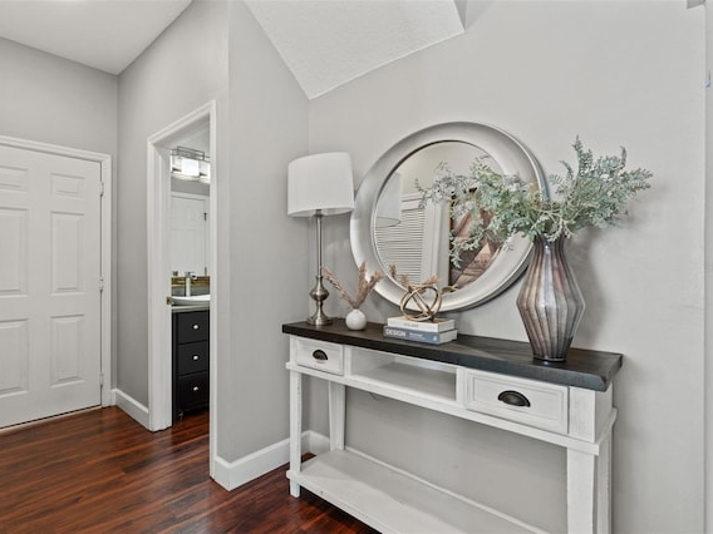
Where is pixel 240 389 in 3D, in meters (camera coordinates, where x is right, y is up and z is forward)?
(-0.61, -0.64, 2.05)

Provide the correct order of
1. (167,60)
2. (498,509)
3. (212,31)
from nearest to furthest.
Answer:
(498,509) < (212,31) < (167,60)

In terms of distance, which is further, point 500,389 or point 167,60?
point 167,60

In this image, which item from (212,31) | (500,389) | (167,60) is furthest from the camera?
(167,60)

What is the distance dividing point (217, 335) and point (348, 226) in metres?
0.92

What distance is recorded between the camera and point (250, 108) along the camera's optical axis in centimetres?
208

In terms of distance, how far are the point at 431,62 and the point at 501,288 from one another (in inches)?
43.2

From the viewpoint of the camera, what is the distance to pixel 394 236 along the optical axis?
1.95 metres

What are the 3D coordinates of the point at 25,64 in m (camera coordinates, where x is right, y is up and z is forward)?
(-2.35, 1.44, 2.73)

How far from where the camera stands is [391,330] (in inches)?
64.5

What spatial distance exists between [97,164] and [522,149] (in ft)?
10.2

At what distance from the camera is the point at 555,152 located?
151cm

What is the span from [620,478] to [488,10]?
1.86m

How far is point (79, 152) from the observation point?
2.94 m

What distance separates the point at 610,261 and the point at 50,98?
3664 mm

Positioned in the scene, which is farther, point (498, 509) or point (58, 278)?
point (58, 278)

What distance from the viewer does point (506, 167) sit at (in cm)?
158

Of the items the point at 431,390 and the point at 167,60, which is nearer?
the point at 431,390

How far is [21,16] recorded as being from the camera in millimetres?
2448

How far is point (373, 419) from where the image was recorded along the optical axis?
2.07 meters

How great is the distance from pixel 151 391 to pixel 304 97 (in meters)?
2.18

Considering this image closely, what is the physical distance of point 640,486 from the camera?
4.41 ft

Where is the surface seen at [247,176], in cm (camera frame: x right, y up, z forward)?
(-58, 48, 207)
